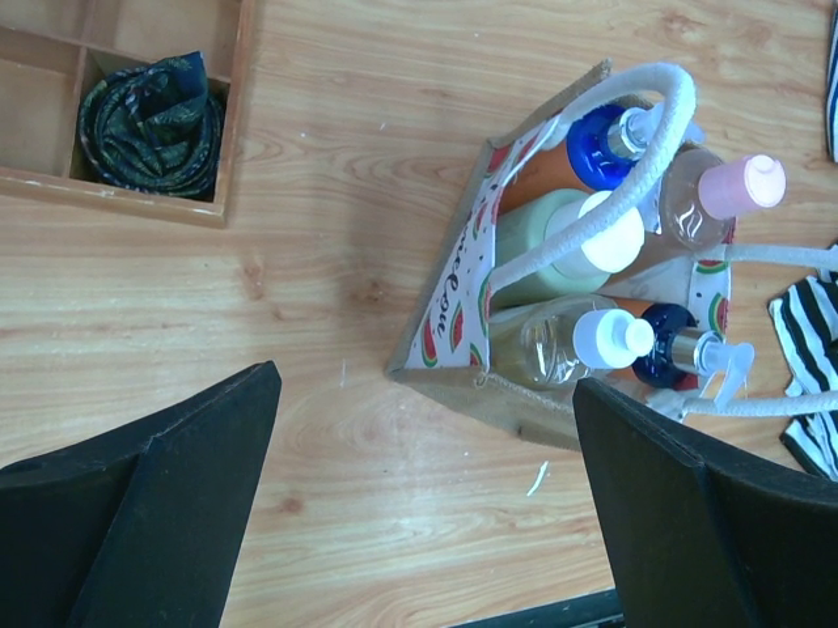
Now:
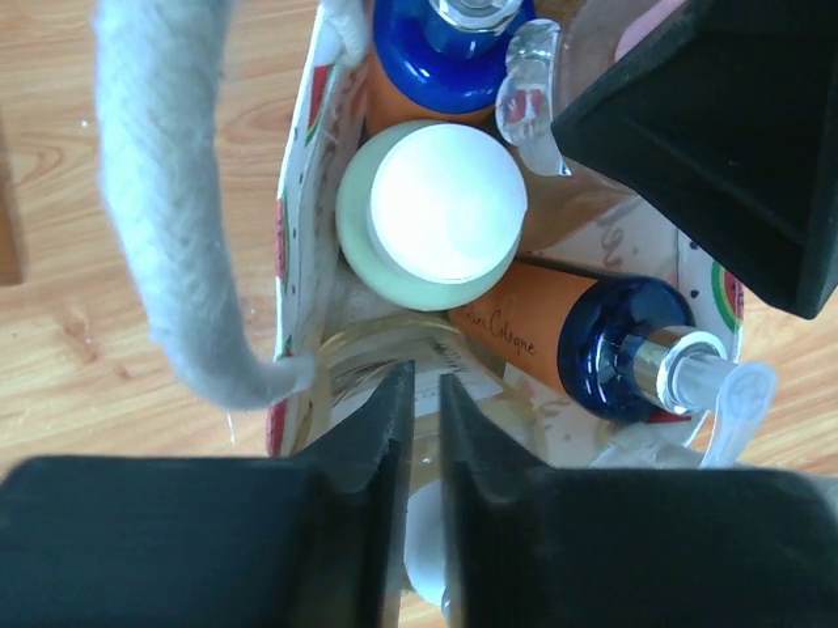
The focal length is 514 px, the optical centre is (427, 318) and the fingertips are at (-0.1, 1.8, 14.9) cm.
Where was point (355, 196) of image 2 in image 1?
[541, 220]
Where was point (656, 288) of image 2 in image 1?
[683, 311]
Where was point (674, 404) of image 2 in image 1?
[700, 368]
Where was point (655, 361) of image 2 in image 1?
[692, 343]
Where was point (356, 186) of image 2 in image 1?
[542, 215]
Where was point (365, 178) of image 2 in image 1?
[548, 212]
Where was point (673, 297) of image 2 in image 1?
[691, 319]
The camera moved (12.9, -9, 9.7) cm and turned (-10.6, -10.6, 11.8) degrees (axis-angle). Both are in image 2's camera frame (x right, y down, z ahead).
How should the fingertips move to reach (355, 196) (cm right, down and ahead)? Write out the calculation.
In image 1: (541, 220)
Lens distortion: small
With the camera's turn undone = (541, 220) rotated by (10.6, 10.6, -11.8) degrees = (620, 73)
Parallax in x = 620 - 355 = 265 px
Pixels from centre = 620 - 427 = 193 px
Depth = (focal length * move right - pixels from centre * move ahead) / parallax = (514 * 12.9 - 193 * 9.7) / 265 = (6630.6 - 1872.1) / 265 = 4758.5 / 265 = 18.0 cm
Right of the camera = (x - centre x) * depth / focal length = (355 - 427) * 18.0 / 514 = -2.5 cm
Down from the camera = (y - centre y) * depth / focal length = (196 - 318) * 18.0 / 514 = -4.3 cm
From the fingertips = (right, down, depth) - fingertips = (-2.5, -4.3, 18.0) - (-0.1, 1.8, 14.9) = (-2.4, -6.1, 3.1) cm
Between the fingers? no
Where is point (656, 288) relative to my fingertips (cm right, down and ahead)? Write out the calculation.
In image 1: (683, 311)
Lens distortion: small
With the camera's turn undone = (683, 311) rotated by (10.6, 10.6, -11.8) degrees = (807, 136)
Parallax in y = 136 - 288 = -152 px
Pixels from centre = 136 - 318 = -182 px
Depth = (focal length * move down - pixels from centre * move ahead) / parallax = (514 * (-9) - (-182) * 9.7) / (-152) = (-4626 - (-1765.4)) / (-152) = -2860.6 / (-152) = 18.8 cm
Right of the camera = (x - centre x) * depth / focal length = (656 - 427) * 18.8 / 514 = 8.4 cm
Down from the camera = (y - centre y) * depth / focal length = (288 - 318) * 18.8 / 514 = -1.1 cm
From the fingertips = (right, down, depth) - fingertips = (8.4, -1.1, 18.8) - (-0.1, 1.8, 14.9) = (8.5, -2.9, 3.9) cm
Between the fingers? no
